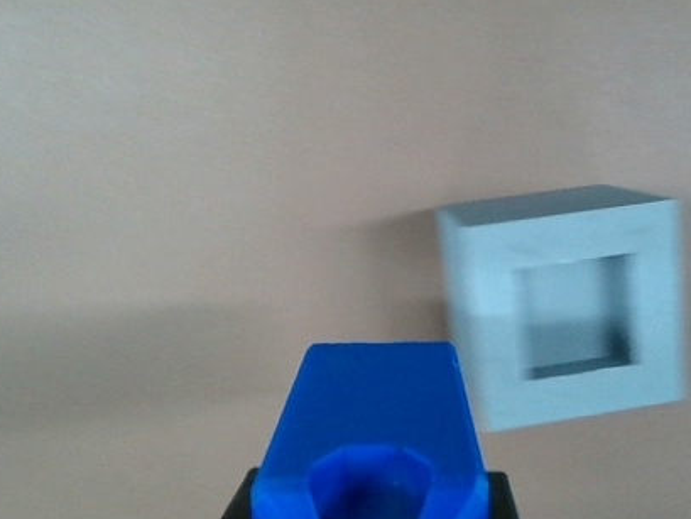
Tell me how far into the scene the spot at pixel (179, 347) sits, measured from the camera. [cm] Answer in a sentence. The camera is separated from the spot at pixel (179, 347) by 34.9 cm.
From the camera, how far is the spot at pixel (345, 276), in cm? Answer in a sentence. The distance from the camera to the spot at pixel (345, 276) is 34.2 cm.
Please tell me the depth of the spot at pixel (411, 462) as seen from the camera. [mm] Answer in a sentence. The camera is separated from the spot at pixel (411, 462) by 134 mm.
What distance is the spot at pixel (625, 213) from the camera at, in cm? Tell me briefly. The depth of the spot at pixel (625, 213) is 25.6 cm.
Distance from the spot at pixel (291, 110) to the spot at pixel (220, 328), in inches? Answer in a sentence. The vector from the spot at pixel (220, 328) to the spot at pixel (291, 110) has a length of 4.6 in.
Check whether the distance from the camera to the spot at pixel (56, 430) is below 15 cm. No
